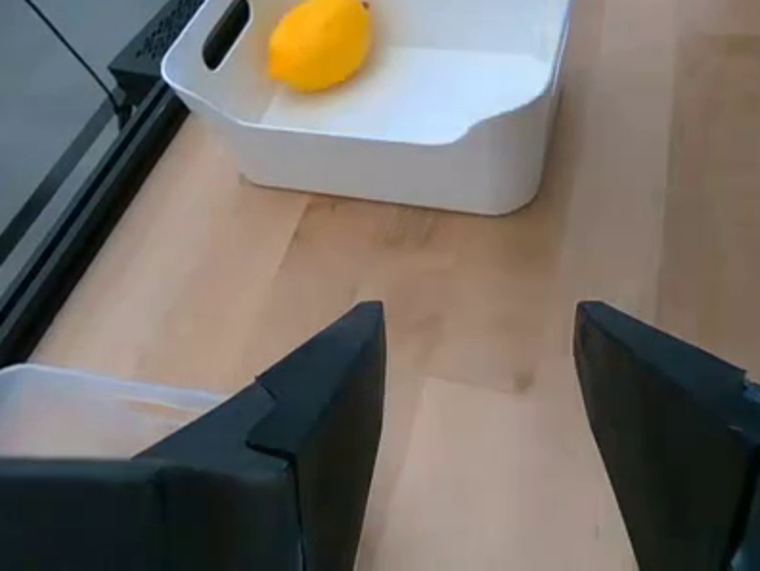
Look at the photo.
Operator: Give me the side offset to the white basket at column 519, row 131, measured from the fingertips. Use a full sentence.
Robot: Measured left/right from the fingertips, the white basket at column 519, row 131 sits 3.0 centimetres to the right.
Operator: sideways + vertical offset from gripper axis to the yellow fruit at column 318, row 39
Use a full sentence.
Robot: The gripper should go 7.4 centimetres to the left and 3.8 centimetres up.
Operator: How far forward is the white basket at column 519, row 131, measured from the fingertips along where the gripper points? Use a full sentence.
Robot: Along the tool axis, the white basket at column 519, row 131 sits beyond the tool tip by 17.4 centimetres.
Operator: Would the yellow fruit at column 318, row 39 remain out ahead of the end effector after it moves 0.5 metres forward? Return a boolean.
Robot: False
